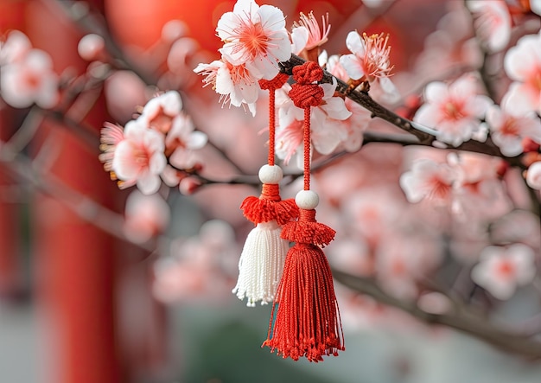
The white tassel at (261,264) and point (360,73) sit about 8.3 cm from each other.
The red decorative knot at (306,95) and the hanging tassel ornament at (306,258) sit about 6.1 cm from each other.
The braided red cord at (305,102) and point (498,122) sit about 10.8 cm from each other.
